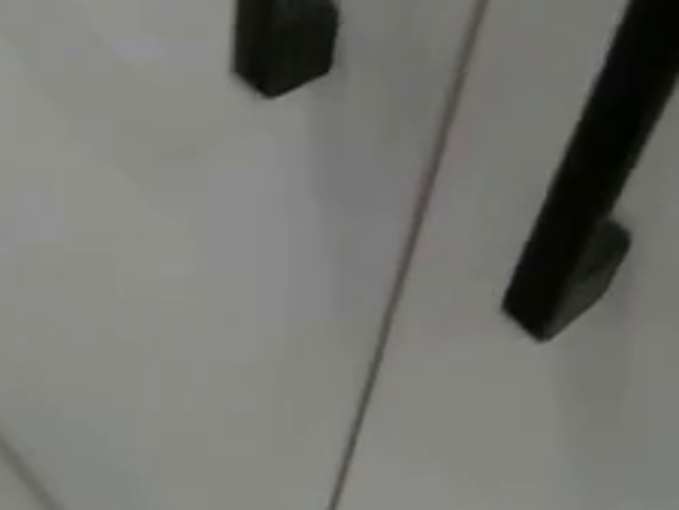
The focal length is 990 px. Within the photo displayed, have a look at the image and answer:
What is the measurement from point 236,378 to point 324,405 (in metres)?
0.046

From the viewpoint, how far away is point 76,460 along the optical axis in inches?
20.65

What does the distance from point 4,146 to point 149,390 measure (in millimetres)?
110

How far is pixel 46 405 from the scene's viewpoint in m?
0.518

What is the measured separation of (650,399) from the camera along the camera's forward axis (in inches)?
6.97

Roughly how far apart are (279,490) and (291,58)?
0.176m

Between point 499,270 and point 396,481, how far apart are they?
9.3cm

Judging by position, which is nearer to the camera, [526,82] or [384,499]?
[526,82]

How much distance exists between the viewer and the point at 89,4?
265 millimetres

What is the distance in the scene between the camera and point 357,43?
190mm

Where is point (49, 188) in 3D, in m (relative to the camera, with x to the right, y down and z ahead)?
(-0.108, -0.024, 0.356)

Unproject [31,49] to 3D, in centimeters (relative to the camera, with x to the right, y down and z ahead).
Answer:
(-10.0, -6.6, 30.9)

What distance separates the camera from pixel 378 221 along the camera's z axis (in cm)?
21.2

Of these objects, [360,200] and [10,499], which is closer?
[360,200]

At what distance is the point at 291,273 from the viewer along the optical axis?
252 mm

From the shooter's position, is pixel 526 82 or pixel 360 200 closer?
pixel 526 82

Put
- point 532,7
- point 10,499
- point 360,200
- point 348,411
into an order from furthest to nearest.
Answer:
point 10,499
point 348,411
point 360,200
point 532,7

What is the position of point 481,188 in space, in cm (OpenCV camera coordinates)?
(2.5, -1.2, 18.3)

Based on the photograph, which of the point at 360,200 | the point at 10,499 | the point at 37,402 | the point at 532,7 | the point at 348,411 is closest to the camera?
the point at 532,7

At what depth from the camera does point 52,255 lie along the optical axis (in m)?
0.388

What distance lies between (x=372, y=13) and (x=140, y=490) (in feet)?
1.081

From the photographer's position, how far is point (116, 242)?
1.090 feet

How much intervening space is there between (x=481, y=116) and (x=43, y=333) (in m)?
0.331
